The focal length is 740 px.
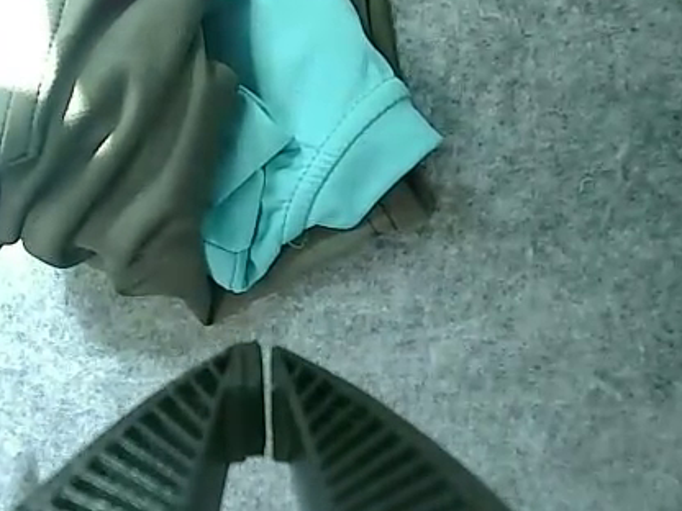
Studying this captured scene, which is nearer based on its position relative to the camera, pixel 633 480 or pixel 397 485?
pixel 397 485

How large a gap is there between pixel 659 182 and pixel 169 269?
17.2 centimetres

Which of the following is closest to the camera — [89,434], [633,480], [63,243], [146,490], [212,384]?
[146,490]

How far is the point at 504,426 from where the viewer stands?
0.268 meters

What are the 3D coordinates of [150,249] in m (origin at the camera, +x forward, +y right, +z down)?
(0.243, -0.064, -0.002)

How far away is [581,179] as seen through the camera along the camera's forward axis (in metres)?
0.266

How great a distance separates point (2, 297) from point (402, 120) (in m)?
0.182

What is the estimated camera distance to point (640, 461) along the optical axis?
0.262 metres

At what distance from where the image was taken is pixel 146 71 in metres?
0.209

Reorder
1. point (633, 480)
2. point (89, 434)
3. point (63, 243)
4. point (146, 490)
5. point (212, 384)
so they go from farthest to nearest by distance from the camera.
1. point (89, 434)
2. point (633, 480)
3. point (63, 243)
4. point (212, 384)
5. point (146, 490)

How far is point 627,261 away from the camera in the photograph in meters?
0.263

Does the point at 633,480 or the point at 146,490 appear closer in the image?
the point at 146,490

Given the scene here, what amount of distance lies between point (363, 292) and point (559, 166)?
84 millimetres

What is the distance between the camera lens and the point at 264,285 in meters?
0.281

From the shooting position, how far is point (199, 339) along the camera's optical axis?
28.9 cm

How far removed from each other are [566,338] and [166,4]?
0.572 ft

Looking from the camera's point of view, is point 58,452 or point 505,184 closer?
point 505,184

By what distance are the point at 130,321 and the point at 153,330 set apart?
0.010 metres

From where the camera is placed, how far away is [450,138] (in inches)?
10.75

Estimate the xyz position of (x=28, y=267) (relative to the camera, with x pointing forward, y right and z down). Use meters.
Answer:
(0.301, -0.129, 0.005)

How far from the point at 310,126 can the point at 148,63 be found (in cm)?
6.1

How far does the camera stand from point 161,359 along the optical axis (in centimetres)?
29.1

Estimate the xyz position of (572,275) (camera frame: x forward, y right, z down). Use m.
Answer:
(0.266, 0.082, 0.007)
